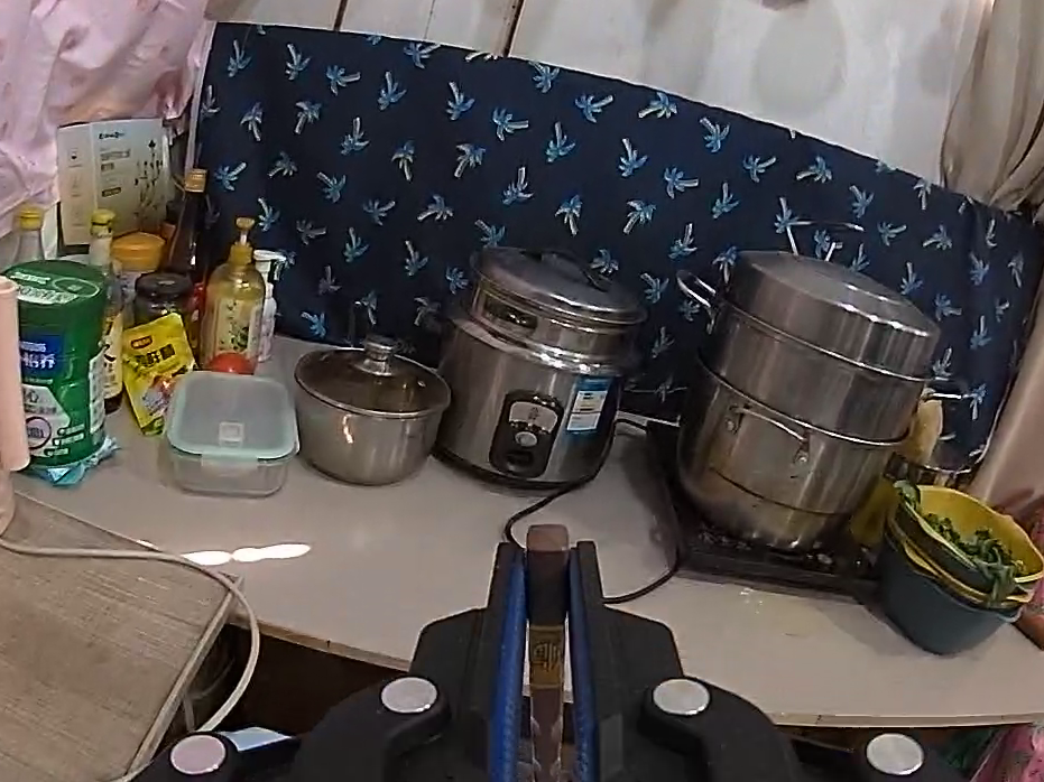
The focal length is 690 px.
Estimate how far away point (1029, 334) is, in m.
0.97
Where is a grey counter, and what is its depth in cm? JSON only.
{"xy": [377, 564], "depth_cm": 65.6}
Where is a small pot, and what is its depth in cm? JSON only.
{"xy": [371, 412], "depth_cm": 74.2}
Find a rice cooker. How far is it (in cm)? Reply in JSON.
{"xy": [545, 373], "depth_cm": 79.3}
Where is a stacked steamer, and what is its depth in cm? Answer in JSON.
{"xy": [803, 396], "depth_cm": 71.9}
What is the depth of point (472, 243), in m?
1.03
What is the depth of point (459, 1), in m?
0.98
